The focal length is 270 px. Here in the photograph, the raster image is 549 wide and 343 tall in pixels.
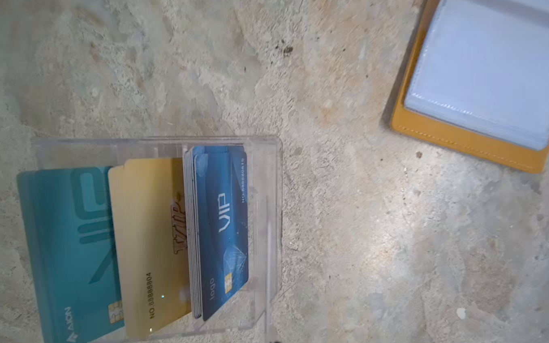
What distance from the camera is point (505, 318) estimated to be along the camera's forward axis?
0.203 metres

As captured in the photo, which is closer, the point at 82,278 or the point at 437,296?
the point at 82,278

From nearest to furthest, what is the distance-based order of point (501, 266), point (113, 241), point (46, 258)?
point (46, 258) → point (113, 241) → point (501, 266)

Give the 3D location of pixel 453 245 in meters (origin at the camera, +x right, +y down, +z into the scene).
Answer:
(0.129, 0.051, 0.197)

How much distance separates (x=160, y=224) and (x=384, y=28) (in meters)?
0.175

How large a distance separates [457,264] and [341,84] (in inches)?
5.83

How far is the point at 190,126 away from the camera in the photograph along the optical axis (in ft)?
0.618

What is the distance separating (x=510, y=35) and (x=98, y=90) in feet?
0.852

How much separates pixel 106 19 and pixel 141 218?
0.426ft

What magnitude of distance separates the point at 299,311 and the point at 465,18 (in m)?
0.208

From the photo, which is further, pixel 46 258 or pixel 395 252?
pixel 395 252

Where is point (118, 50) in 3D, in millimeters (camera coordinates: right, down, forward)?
(-103, -73, 184)

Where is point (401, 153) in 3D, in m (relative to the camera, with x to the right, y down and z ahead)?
(0.086, -0.011, 0.190)

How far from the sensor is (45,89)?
0.608 ft

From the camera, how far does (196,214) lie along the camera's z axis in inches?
5.35

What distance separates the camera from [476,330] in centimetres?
20.3

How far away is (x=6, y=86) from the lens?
185mm

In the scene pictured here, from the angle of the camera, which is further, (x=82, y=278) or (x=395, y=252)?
(x=395, y=252)

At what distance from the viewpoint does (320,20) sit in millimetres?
183

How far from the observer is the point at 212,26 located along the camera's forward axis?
0.600 feet

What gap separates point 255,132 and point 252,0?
2.98 inches

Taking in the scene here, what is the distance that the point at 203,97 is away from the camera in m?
0.187

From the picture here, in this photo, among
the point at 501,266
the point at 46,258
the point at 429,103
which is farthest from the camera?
the point at 501,266
